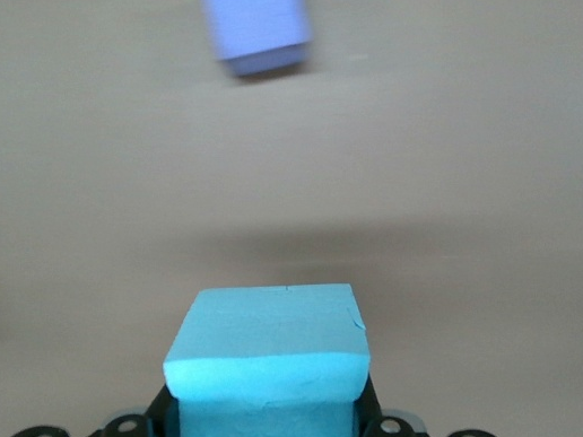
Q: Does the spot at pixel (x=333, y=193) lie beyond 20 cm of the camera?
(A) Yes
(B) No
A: A
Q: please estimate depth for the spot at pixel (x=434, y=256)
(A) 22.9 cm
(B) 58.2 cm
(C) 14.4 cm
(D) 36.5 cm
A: D
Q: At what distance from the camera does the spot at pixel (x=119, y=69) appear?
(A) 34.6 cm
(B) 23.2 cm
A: A
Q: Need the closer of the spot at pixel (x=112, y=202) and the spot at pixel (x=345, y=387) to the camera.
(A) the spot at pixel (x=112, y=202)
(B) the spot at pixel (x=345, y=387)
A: B
